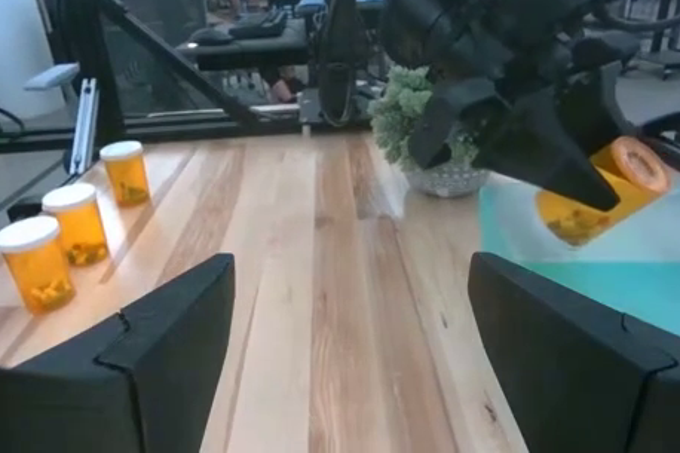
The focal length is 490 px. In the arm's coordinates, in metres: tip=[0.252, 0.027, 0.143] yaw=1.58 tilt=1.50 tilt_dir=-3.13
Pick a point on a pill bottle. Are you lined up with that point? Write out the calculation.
Pill bottle: at (27, 239)
Spot straight below the gripper: below the image
Error right in the image ≈ -0.222 m
Error up in the image ≈ 0.216 m
Image right, in the arm's axes = (cos(yaw), sin(yaw)) = (cos(1.58), sin(1.58)) = (-0.009, 1.000)
Image up, in the arm's axes = (-sin(yaw), cos(yaw)) = (-1.000, -0.009)
Move = error right × image right + error up × image up = -0.222 × (-0.009, 1.000) + 0.216 × (-1.000, -0.009) = (-0.214, -0.224) m
New position = tip + move = (0.252, 0.027) + (-0.214, -0.224) = (0.038, -0.197) m
Length of the move = √((-0.214)² + (-0.224)²) = 0.310 m
Lined up (within 0.02 m)? 0.310 ≥ 0.02, so no
